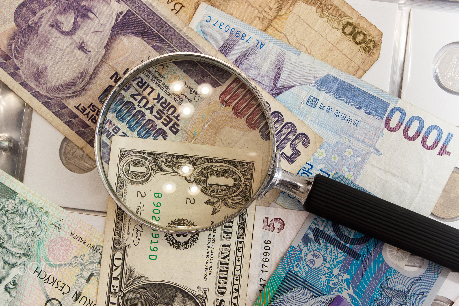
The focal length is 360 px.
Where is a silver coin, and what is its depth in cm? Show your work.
Location: (75, 158)
Endpoints: (60, 144), (90, 170)
Size in the image = √((90 − 60)² + (170 − 144)²) = 40 px
Actual size ≈ 1.9 cm
Distance = focal length × actual size / size in the image = 360 × 1.9 / 40 = 17.1 cm
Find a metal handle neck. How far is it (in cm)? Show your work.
Location: (289, 181)
Endpoints: (273, 168), (307, 193)
Size in the image = √((307 − 273)² + (193 − 168)²) = 42 px
Actual size ≈ 1.8 cm
Distance = focal length × actual size / size in the image = 360 × 1.8 / 42 = 15.4 cm
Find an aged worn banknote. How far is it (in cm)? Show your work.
Location: (182, 180)
Endpoints: (108, 174), (258, 185)
Size in the image = √((258 − 108)² + (185 − 174)²) = 150 px
Actual size ≈ 6.3 cm
Distance = focal length × actual size / size in the image = 360 × 6.3 / 150 = 15.1 cm
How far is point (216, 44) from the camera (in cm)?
17.6
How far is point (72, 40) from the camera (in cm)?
17.1
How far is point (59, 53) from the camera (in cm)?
17.1
